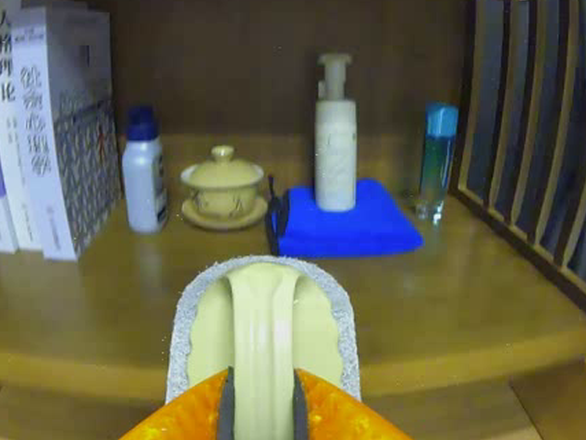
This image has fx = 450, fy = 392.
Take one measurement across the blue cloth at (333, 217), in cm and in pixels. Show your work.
Actual size ≈ 12.1 cm
Edges: (287, 219), (407, 215)
Size in the image = √((407 - 287)² + (219 - 215)²) = 120 px
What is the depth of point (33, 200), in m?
0.358
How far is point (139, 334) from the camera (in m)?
0.288
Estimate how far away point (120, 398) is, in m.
0.228
